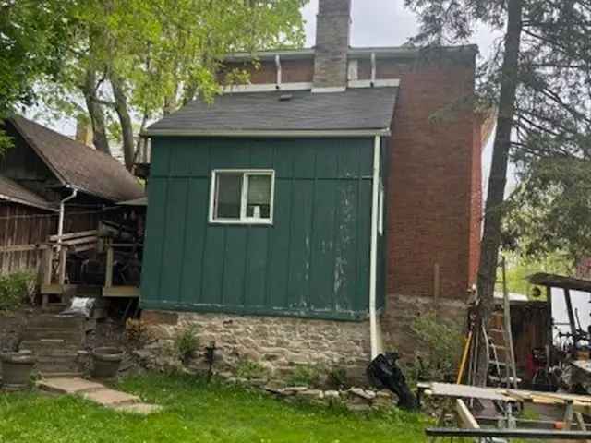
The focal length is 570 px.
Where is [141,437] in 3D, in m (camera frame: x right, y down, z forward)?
(-1.74, 2.44, 6.41)

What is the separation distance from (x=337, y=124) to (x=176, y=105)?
11832 mm

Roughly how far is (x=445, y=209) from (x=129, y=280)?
25.6 ft

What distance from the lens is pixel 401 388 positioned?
8.91 m

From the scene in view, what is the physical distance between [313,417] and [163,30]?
28.2 feet

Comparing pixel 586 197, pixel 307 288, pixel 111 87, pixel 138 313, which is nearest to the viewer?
pixel 586 197

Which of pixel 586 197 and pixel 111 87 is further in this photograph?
pixel 111 87

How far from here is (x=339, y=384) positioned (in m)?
9.66

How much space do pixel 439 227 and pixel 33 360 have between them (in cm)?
779

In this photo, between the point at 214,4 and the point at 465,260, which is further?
the point at 214,4

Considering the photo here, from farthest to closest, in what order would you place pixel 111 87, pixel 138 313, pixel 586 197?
1. pixel 111 87
2. pixel 138 313
3. pixel 586 197

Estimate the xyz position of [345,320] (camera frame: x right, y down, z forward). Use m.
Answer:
(0.87, 1.71, 9.77)

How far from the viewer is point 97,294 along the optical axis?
12.8m

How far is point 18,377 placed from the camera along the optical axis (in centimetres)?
823

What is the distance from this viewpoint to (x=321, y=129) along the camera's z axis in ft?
33.3

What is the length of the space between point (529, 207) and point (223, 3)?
9.48 metres

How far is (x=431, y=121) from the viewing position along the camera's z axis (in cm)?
1110

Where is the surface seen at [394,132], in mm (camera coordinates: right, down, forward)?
(2137, -1919, 12219)

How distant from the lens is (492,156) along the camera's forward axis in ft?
32.1

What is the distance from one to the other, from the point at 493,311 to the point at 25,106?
34.2 ft

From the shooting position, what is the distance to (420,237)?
11672 mm

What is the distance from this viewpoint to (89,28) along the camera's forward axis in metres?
12.0

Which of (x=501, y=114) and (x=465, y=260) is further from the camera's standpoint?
(x=465, y=260)
